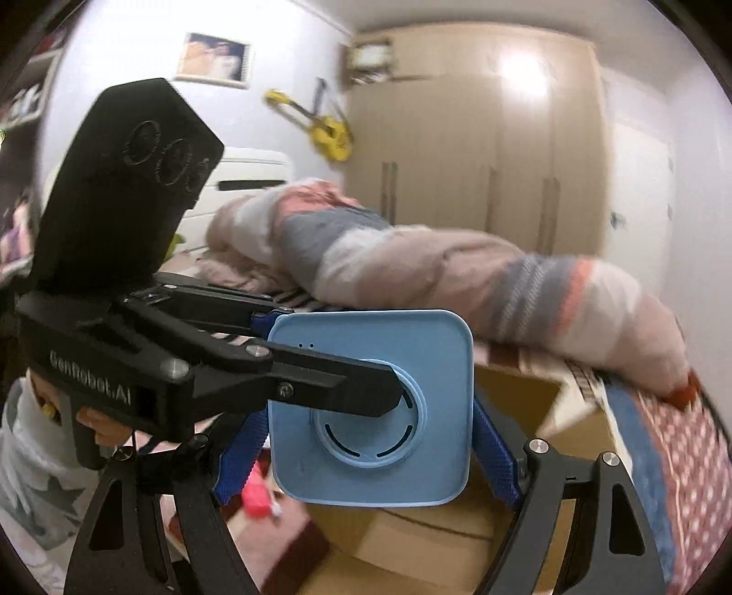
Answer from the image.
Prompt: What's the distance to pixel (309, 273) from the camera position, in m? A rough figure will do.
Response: approximately 0.77 meters

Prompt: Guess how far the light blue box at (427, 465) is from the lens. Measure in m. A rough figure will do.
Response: approximately 0.09 meters

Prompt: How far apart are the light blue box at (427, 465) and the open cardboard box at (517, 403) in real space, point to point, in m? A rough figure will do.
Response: approximately 0.15 meters

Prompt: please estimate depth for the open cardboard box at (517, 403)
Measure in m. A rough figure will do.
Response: approximately 0.20 meters

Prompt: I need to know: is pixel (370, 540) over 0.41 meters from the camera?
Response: no

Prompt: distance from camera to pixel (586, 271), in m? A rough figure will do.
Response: approximately 0.45 meters

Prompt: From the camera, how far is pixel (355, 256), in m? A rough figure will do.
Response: approximately 0.69 meters

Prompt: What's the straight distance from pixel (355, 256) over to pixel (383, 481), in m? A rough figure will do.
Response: approximately 0.64 meters

